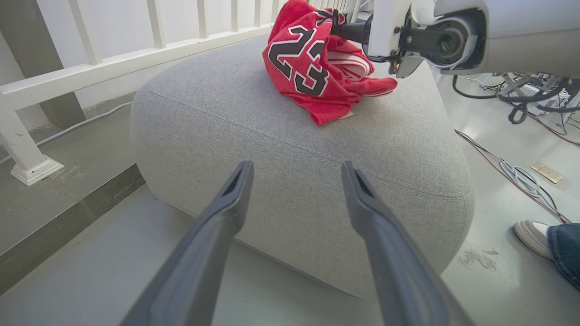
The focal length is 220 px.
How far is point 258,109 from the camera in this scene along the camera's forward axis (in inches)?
11.70

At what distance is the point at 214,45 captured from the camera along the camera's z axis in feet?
2.799

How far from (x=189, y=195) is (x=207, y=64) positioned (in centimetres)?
21.8

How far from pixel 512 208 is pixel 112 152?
1230 mm

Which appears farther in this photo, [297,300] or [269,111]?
[297,300]

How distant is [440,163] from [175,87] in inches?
15.08

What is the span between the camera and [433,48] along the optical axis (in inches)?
7.36

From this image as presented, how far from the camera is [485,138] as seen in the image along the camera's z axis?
3.452ft

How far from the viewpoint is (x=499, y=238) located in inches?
23.17

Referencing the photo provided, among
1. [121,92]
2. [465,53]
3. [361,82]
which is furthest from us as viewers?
[121,92]

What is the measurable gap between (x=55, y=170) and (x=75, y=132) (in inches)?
6.62

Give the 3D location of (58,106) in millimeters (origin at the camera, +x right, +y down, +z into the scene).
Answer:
(-653, -140, 594)

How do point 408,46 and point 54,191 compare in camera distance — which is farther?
point 54,191

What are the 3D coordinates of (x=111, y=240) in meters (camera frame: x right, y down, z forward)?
(-0.383, 0.184, 0.462)

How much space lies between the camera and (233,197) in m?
0.083

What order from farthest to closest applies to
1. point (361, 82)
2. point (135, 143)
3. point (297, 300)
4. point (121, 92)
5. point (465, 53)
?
point (121, 92) → point (297, 300) → point (135, 143) → point (361, 82) → point (465, 53)

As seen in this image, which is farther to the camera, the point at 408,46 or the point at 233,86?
the point at 233,86

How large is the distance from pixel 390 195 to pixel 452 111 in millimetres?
1335

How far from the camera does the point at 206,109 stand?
30.9cm

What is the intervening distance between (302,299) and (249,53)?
1.589 ft

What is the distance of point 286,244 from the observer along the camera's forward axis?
335 millimetres

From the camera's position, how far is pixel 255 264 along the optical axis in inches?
18.70

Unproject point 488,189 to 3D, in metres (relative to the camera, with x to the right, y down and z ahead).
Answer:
(0.709, 0.118, 0.753)
